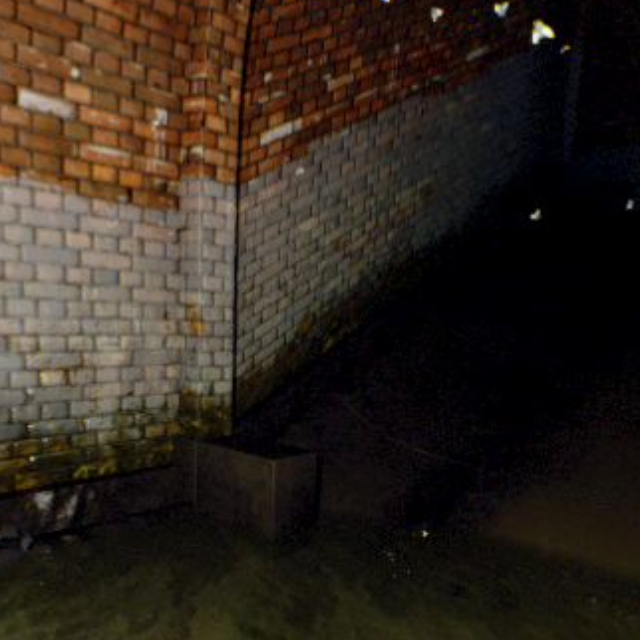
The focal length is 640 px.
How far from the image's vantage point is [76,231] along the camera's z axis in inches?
142

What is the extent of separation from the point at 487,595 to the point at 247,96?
3.38 meters

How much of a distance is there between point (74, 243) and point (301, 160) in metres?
1.85

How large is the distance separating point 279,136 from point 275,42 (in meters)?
0.56

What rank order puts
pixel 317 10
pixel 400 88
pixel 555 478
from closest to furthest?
pixel 555 478, pixel 317 10, pixel 400 88

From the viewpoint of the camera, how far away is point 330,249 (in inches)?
200

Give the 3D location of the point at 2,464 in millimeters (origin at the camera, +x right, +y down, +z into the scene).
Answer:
(-1654, 772, 3306)

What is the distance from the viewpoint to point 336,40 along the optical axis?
4.96m

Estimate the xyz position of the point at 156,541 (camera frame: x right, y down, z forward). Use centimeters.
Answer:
(-94, 129, 353)

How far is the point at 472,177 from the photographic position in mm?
6571

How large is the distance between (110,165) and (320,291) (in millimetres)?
1850

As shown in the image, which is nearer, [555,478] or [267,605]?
[267,605]

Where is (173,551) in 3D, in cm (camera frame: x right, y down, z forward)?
(-84, 134, 351)

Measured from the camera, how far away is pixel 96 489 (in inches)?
140

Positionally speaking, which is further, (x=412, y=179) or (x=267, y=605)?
(x=412, y=179)

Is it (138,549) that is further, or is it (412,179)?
(412,179)

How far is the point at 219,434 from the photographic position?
13.3ft

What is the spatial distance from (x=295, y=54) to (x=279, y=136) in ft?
1.79

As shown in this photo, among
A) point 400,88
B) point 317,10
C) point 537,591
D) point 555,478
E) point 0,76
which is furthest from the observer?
point 400,88

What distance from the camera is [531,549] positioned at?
131 inches

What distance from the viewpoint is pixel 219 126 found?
3988 millimetres

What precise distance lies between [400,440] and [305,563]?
1.24 meters

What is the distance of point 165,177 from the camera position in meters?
3.99
